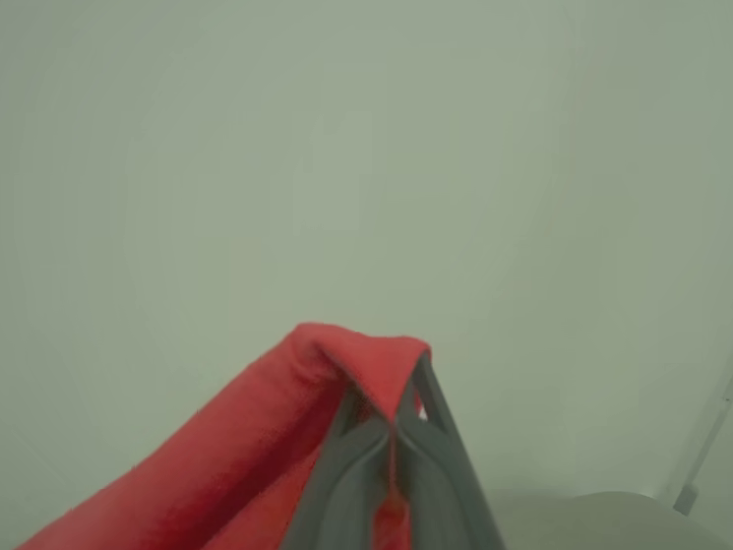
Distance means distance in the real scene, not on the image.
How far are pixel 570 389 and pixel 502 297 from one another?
0.763 feet

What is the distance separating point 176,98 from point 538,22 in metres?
0.391

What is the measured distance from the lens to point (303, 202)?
0.502 meters

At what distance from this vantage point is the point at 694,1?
22.85 inches

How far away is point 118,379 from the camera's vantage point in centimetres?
46.9

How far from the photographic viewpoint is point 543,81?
1.852ft

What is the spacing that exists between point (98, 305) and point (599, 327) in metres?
0.647

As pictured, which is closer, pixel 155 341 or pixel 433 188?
pixel 155 341

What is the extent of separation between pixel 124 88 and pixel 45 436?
325 millimetres

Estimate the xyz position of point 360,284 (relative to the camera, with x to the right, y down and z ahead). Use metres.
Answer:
(-0.008, 0.011, 0.557)

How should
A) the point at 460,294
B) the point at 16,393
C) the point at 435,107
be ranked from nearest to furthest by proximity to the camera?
the point at 16,393 < the point at 435,107 < the point at 460,294

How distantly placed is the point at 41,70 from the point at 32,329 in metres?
0.210

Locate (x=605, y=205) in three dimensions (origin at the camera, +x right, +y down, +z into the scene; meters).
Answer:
(0.315, -0.093, 0.633)

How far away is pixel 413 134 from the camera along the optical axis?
52.9 centimetres

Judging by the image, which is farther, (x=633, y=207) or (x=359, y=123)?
(x=633, y=207)

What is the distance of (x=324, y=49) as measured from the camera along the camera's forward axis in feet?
1.524

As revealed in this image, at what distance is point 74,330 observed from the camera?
1.437 ft

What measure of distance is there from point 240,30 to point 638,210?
0.539 meters

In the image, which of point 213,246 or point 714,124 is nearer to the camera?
point 213,246

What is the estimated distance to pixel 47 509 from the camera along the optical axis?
47.2 cm

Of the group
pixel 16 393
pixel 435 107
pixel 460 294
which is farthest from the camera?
pixel 460 294

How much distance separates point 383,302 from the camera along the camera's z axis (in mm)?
574

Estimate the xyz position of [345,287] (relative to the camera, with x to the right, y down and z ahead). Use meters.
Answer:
(-0.024, 0.014, 0.550)
